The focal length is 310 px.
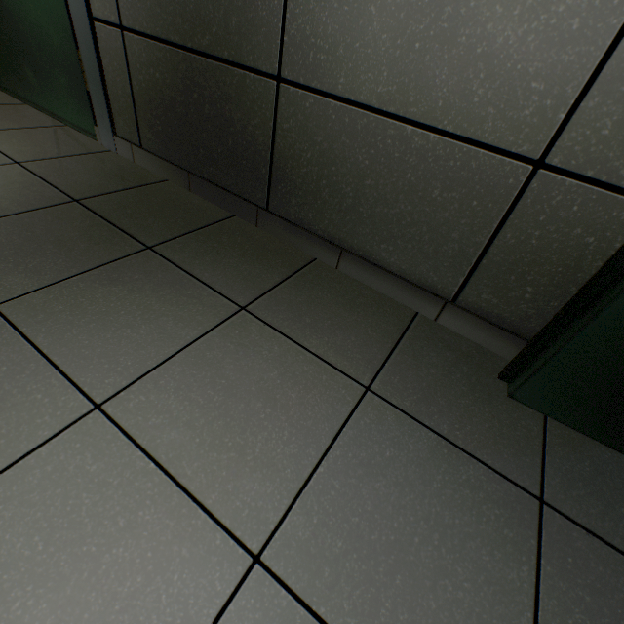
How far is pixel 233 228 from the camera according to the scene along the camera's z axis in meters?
1.48

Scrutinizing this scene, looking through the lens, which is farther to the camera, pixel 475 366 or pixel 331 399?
pixel 475 366

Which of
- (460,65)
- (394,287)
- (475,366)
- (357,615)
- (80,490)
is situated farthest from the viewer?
(394,287)

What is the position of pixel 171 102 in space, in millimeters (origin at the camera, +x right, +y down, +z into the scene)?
(-667, -990, 1477)

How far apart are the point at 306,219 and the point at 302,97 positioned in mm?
443

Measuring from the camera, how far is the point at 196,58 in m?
1.29

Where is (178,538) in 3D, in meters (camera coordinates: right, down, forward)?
(-0.25, 0.43, 0.60)

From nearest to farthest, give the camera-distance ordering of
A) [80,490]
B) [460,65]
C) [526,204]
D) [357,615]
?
1. [357,615]
2. [80,490]
3. [460,65]
4. [526,204]

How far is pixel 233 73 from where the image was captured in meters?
1.23

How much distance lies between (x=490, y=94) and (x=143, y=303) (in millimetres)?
1191

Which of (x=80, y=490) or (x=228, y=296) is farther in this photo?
(x=228, y=296)

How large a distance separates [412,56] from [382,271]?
680 mm

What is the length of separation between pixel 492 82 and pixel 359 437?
1005 millimetres

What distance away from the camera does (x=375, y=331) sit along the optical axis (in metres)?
1.13

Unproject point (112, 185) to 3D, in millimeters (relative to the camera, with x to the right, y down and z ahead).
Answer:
(-1003, -635, 1569)

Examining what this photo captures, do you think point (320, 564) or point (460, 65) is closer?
point (320, 564)

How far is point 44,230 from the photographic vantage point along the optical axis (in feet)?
3.95

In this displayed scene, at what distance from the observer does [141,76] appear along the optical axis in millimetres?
1498

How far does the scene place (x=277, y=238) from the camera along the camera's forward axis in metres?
1.49

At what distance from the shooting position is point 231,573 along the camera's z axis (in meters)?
0.57

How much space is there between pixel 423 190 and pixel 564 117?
380 millimetres

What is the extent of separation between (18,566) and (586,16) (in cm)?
156

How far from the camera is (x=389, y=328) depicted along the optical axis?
1.16 metres
